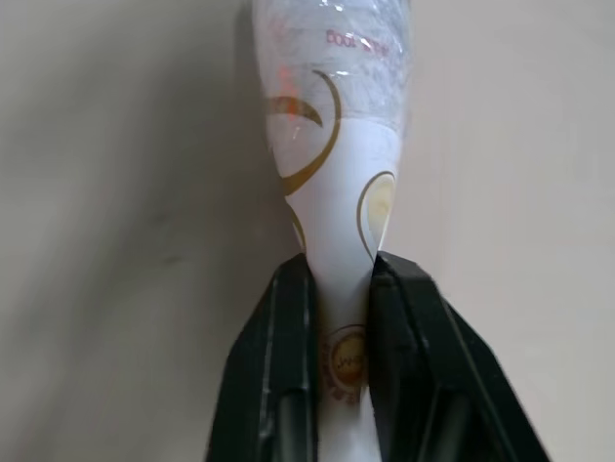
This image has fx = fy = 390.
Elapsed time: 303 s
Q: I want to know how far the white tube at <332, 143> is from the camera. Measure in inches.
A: about 3.1 inches
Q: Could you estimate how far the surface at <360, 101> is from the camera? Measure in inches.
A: about 3.2 inches
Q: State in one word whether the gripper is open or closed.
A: Closed
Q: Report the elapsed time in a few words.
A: 303 seconds
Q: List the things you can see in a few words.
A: Wrapped white cylindrical item, black gripper fingers, pale surface
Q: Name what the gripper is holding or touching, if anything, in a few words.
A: A white tube-like item with gold swirls
